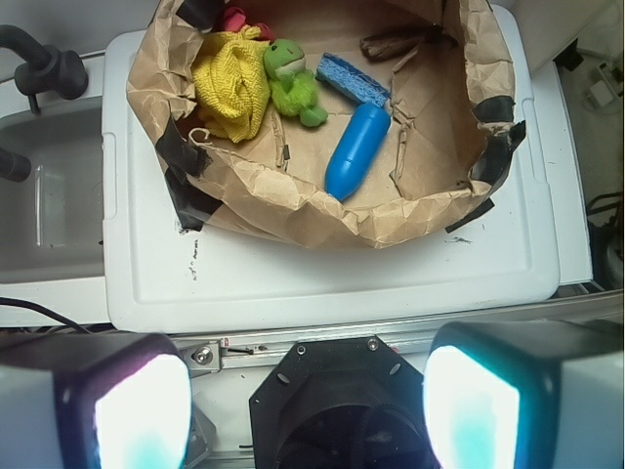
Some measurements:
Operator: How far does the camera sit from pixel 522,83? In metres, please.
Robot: 0.314 m
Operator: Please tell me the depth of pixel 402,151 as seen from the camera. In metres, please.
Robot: 0.291 m
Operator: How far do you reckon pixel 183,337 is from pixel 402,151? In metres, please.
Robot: 0.271 m
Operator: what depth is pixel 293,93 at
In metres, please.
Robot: 0.276 m
